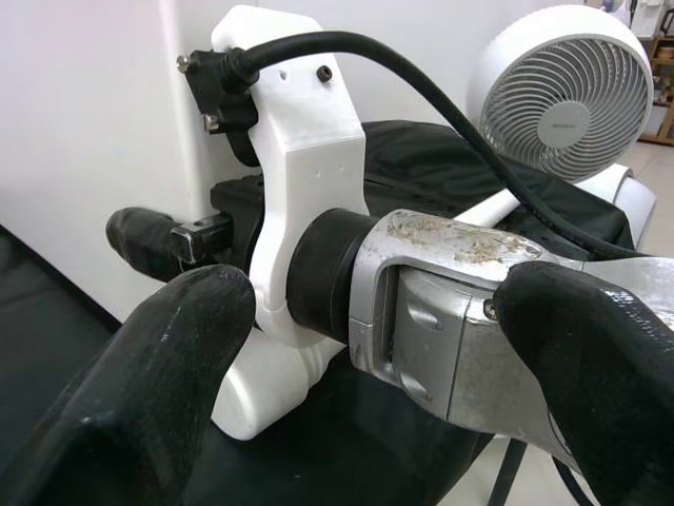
Input: How far do you reckon pixel x=532, y=134 is from pixel x=300, y=252 in inches? Number only.
Output: 24.1
Input: what's the real distance pixel x=376, y=473 to pixel x=183, y=343
(in inches) Number only.
Output: 6.7
Input: How far do you reckon pixel x=237, y=114 is from pixel x=399, y=272 in inches? Number only.
Output: 2.9
Input: Can you see whether pixel x=399, y=272 or pixel x=183, y=343 is farther from the camera?
Output: pixel x=399, y=272
